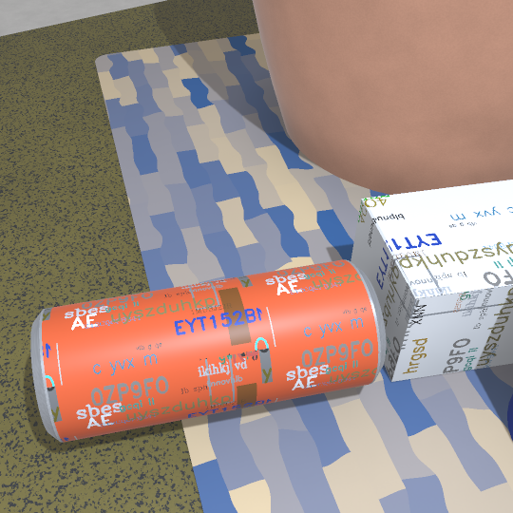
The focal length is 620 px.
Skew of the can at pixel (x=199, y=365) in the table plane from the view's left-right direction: 14 degrees
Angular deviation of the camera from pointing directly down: 47 degrees
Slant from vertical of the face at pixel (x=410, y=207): 90 degrees
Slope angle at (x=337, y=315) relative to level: 32 degrees
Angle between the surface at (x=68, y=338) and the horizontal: 12 degrees
